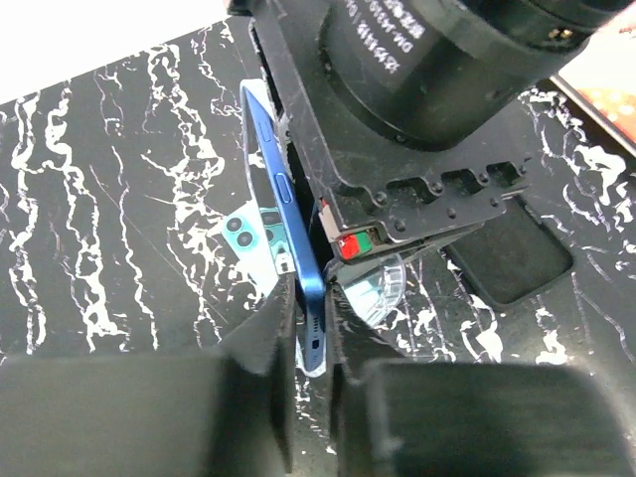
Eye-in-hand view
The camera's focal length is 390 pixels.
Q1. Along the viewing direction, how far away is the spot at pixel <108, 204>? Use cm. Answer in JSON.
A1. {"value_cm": 37.2}

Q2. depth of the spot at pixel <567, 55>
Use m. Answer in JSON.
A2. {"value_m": 0.082}

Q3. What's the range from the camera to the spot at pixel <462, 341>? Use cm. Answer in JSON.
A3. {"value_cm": 28.2}

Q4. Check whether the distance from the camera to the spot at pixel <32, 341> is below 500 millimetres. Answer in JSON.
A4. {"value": true}

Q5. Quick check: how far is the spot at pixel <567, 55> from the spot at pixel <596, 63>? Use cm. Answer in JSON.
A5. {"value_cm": 37.3}

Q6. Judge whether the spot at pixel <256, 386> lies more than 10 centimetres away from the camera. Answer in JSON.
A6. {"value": false}

